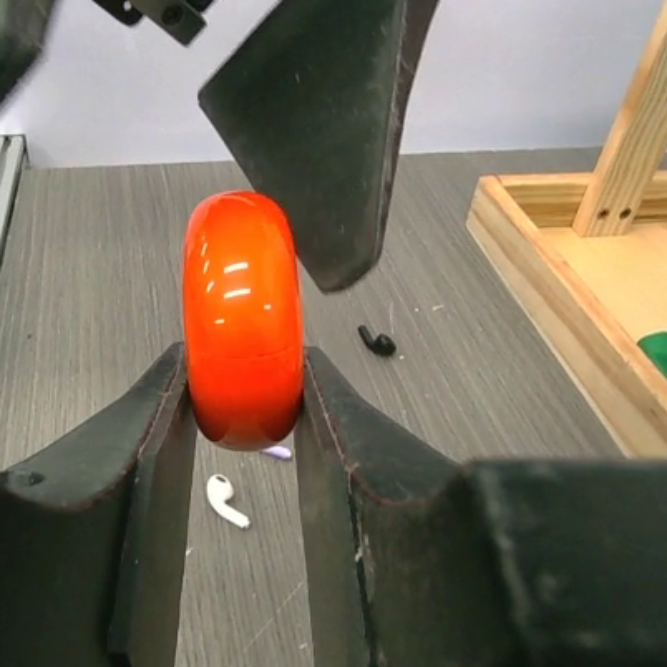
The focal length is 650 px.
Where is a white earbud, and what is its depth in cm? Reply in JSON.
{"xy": [218, 490], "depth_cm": 36.1}
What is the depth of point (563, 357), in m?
0.455
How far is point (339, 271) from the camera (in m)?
0.128
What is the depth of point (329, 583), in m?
0.073
